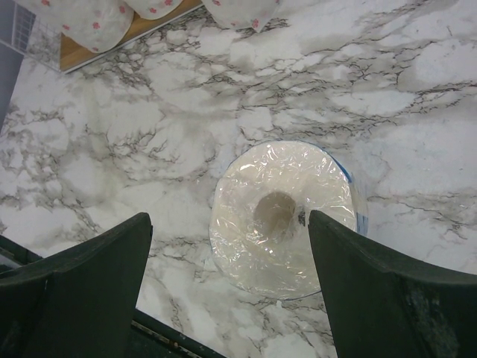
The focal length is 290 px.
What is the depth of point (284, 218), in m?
0.197
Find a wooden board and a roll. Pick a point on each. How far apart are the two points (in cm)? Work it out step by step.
Wooden board: at (75, 55), depth ≈ 48.7 cm
Roll: at (269, 190), depth ≈ 20.6 cm
Offset across the image ≈ 36.8 cm
Depth offset = 48.7 - 20.6 = 28.1 cm
Distance = sqrt(offset across the image^2 + depth offset^2) = sqrt(36.8^2 + 28.1^2) = 46.3 cm
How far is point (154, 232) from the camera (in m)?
0.374
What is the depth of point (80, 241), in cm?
42.8
